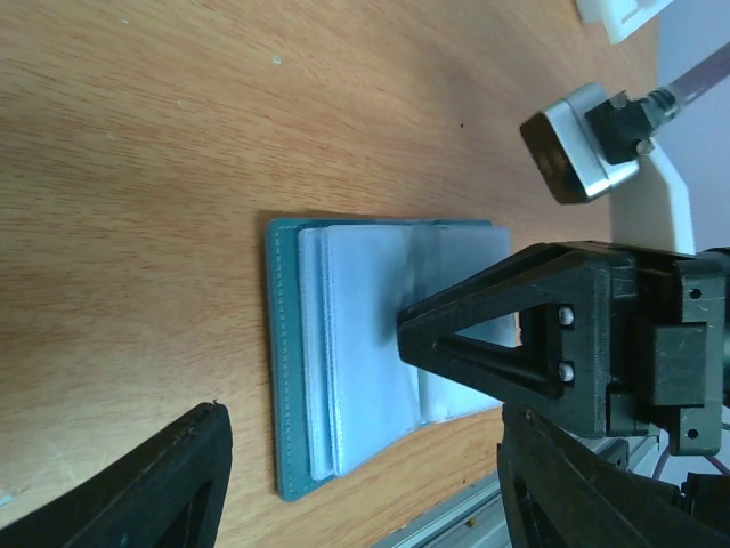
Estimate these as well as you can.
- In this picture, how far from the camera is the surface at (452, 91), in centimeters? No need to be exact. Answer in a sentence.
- The surface at (452, 91) sits 25 centimeters from the camera.
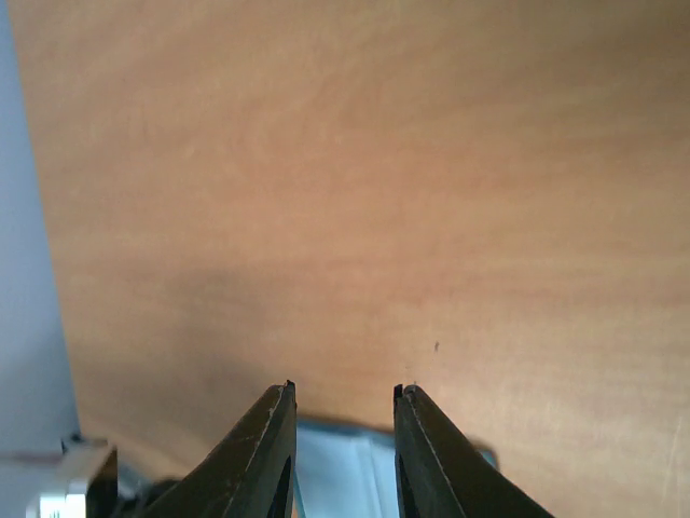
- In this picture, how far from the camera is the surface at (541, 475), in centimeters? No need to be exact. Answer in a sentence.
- The surface at (541, 475) sits 20 centimeters from the camera.
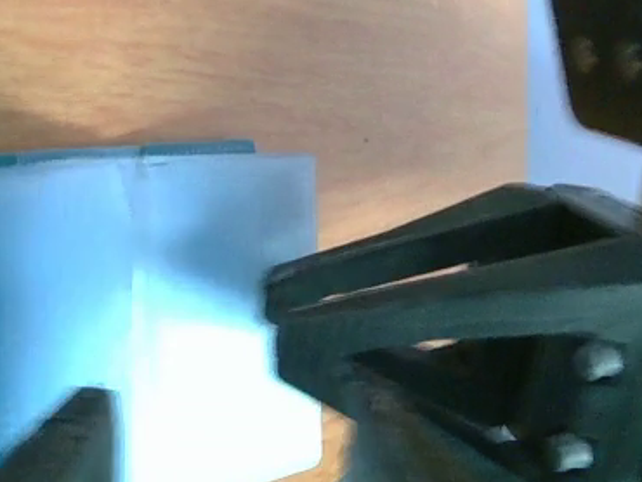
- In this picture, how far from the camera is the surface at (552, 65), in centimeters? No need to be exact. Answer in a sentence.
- The surface at (552, 65) sits 68 centimeters from the camera.
